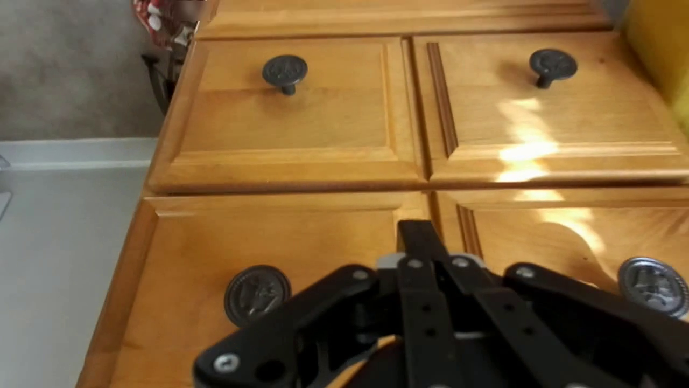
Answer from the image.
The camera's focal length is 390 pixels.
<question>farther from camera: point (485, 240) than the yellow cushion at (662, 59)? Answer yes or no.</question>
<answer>No</answer>
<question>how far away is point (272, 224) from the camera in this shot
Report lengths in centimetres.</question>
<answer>Around 22.2 centimetres</answer>
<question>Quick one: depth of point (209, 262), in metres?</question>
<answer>Around 0.210 metres</answer>
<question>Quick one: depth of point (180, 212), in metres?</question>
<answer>Around 0.228 metres</answer>
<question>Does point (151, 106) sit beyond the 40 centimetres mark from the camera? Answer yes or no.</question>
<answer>Yes</answer>
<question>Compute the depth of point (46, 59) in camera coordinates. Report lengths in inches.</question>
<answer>Around 31.4 inches</answer>
